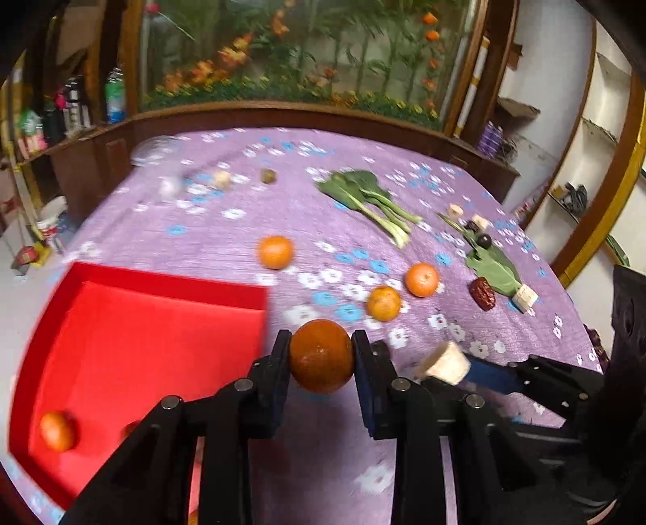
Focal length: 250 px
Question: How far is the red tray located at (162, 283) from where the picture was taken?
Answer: ~0.186 m.

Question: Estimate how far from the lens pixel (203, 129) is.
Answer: ~0.983 m.

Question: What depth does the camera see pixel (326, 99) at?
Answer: ~1.040 m.

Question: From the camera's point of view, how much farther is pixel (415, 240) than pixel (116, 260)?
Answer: ~0.108 m.

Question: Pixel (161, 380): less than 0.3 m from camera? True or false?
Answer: True.

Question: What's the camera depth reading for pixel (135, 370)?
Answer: ~0.147 m.

